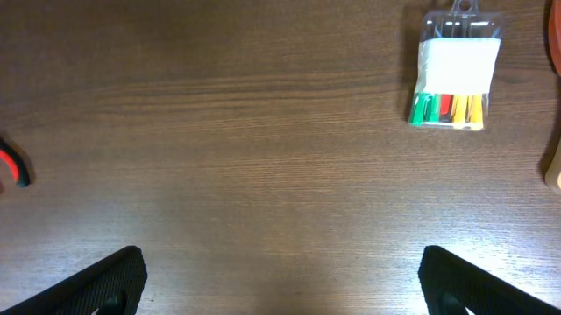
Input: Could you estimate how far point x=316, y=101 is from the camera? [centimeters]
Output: About 32.1 centimeters
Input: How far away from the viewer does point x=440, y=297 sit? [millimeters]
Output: About 82 millimeters
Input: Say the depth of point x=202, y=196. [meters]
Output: About 0.348 meters
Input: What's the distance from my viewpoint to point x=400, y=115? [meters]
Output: About 0.307 meters
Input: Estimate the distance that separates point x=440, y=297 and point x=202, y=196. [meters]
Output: About 0.301 meters
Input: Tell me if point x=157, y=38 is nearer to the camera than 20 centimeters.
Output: No
